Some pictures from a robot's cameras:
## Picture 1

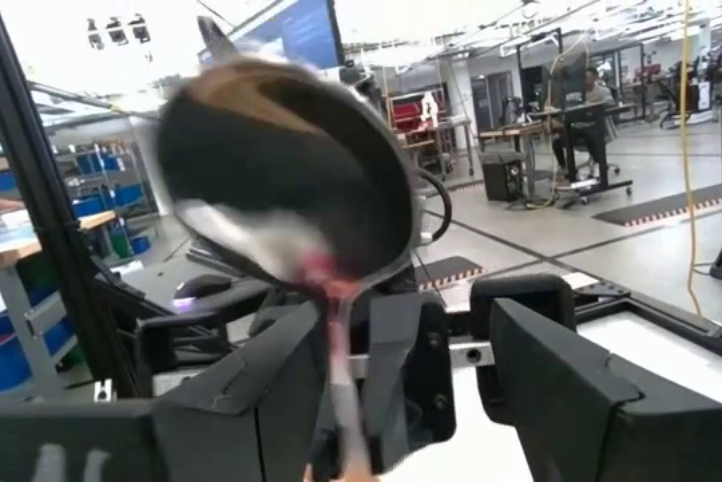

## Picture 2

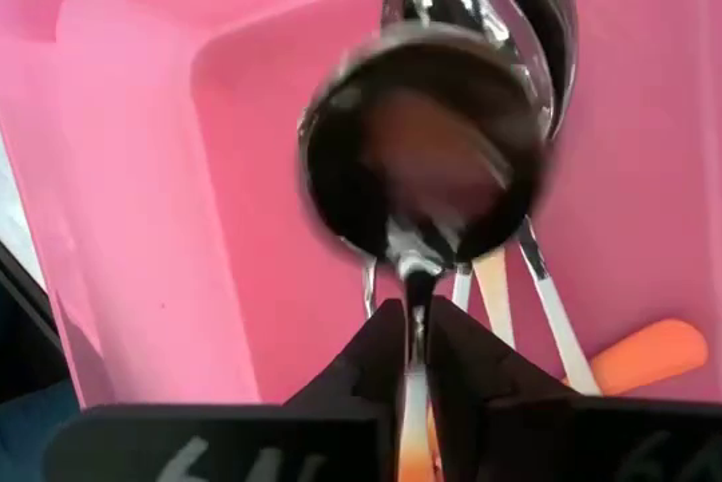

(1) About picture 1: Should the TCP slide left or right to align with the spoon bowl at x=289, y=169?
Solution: left
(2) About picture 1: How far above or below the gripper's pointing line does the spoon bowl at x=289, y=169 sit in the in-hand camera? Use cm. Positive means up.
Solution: 4.0
